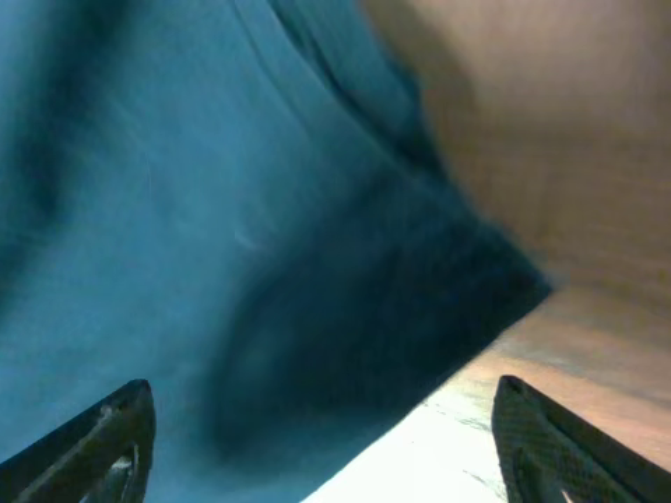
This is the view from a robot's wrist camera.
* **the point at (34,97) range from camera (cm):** 17.7
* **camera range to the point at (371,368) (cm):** 14.3
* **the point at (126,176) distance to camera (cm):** 16.9
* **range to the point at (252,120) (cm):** 15.2
